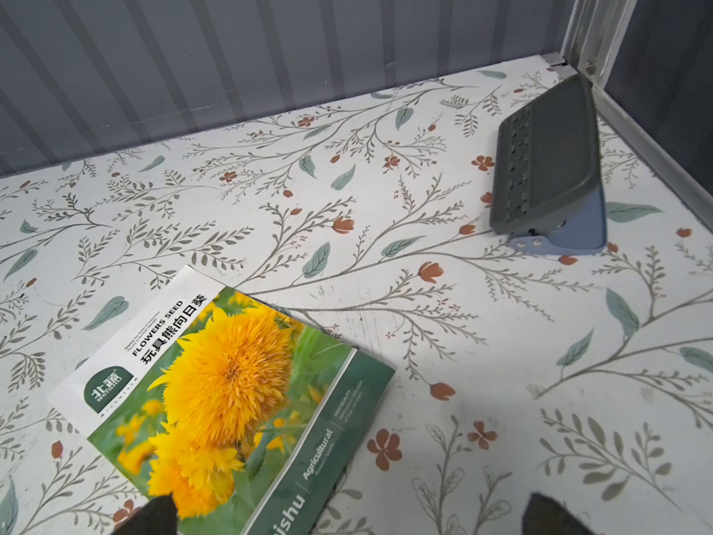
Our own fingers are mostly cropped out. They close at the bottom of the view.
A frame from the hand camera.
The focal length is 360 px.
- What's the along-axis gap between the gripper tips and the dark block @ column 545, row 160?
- 17.6cm
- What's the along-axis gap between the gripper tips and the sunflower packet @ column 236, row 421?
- 8.4cm
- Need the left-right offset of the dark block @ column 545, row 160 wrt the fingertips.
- 11.6cm to the right
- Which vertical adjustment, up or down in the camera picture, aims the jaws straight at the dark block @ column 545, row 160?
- up
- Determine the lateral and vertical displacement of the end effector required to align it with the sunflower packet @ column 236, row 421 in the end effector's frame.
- 6.5cm to the left and 4.6cm down
